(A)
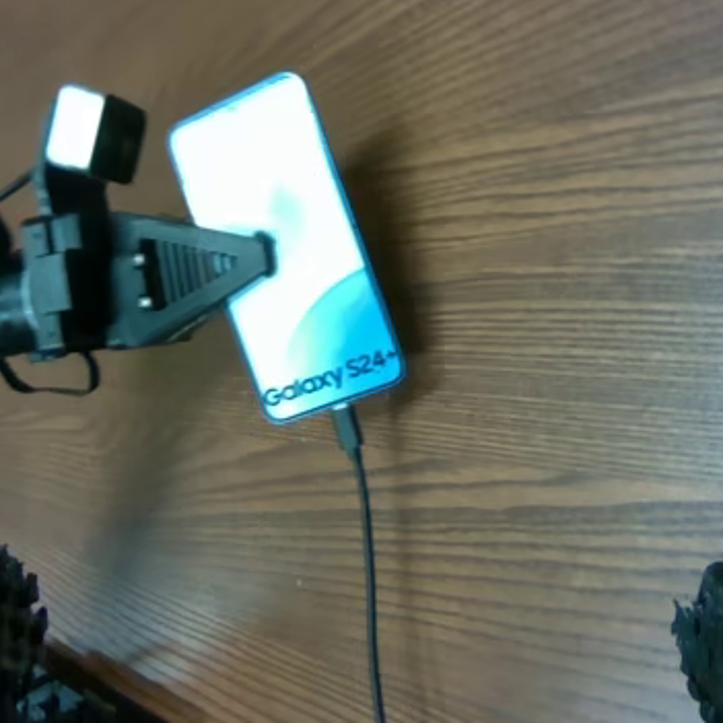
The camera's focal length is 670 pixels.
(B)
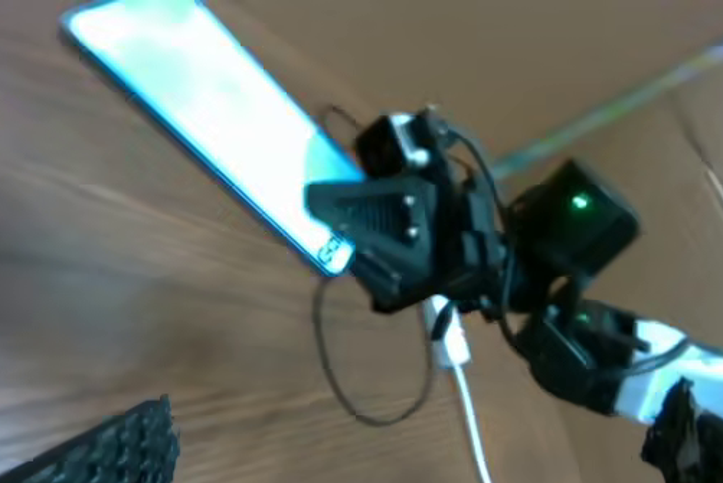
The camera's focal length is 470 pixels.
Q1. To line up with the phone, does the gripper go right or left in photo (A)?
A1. left

